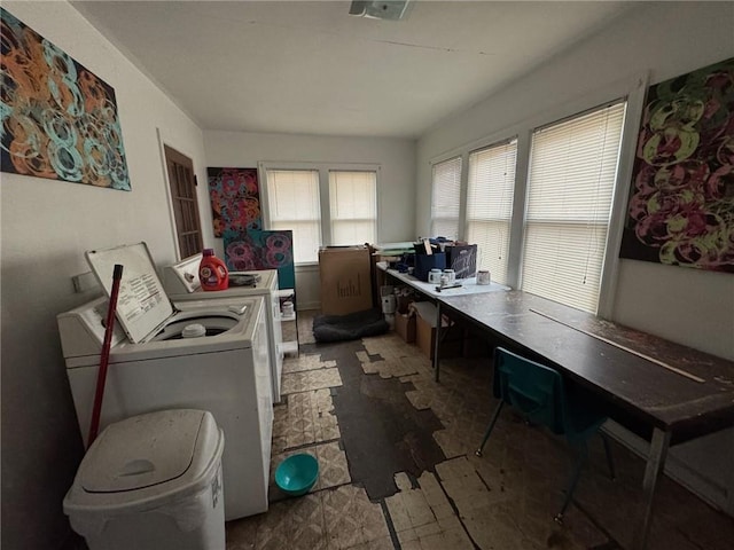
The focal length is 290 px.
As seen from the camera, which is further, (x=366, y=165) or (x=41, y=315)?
(x=366, y=165)

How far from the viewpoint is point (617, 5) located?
1.58m

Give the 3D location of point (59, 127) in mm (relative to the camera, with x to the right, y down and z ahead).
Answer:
(-1405, -672, 1333)

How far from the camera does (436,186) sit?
3.99 m

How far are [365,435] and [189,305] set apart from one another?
4.58 ft

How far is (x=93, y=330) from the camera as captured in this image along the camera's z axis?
1.12 meters

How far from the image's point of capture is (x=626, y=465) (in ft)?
5.46

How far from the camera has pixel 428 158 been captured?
4.08 meters

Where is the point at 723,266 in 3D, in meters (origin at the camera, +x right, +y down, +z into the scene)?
(1.65, -0.04, 1.35)

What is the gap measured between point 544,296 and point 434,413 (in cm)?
129

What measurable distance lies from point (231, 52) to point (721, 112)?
271cm

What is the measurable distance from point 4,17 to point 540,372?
2.62 m

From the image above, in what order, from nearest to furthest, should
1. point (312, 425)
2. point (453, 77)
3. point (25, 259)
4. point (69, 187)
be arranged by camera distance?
point (25, 259), point (69, 187), point (312, 425), point (453, 77)

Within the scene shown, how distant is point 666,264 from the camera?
5.11 feet

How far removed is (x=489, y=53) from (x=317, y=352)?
295 centimetres

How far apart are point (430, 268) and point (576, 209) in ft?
4.16

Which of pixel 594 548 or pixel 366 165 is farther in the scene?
pixel 366 165

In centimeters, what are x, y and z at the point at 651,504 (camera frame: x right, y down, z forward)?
(102, 82, 104)

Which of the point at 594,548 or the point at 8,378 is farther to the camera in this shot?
the point at 594,548

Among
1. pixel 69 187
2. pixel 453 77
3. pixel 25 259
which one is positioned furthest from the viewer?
pixel 453 77

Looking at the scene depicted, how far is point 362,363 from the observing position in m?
2.85

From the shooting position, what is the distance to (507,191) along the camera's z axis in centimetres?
270

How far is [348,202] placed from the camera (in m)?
4.41
